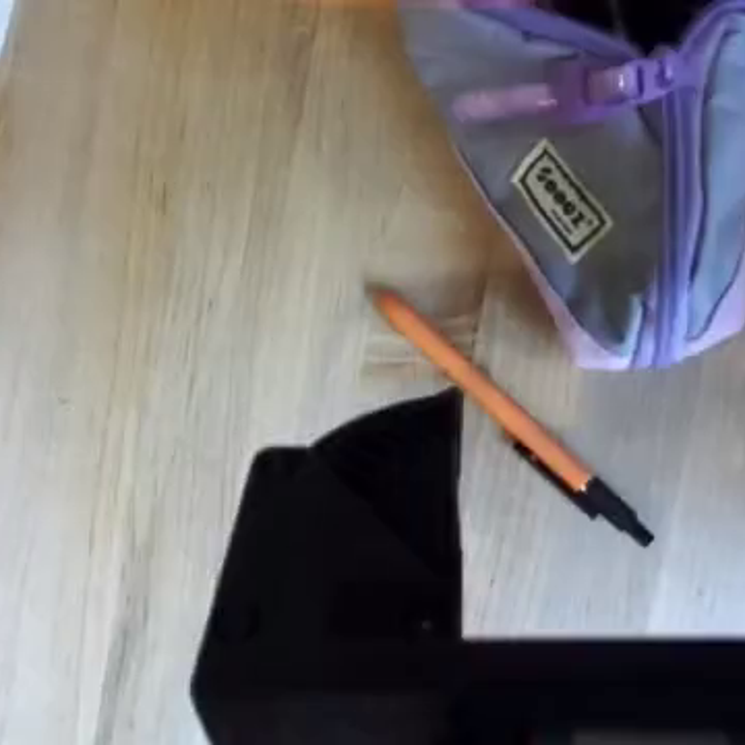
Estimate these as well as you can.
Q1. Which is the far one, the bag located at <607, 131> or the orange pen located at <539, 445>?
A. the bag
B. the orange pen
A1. B. the orange pen

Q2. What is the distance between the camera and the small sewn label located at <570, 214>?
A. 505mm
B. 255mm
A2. B. 255mm

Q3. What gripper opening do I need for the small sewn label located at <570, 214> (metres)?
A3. 0.018m

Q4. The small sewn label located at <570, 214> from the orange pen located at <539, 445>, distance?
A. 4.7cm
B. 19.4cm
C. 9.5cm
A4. C. 9.5cm

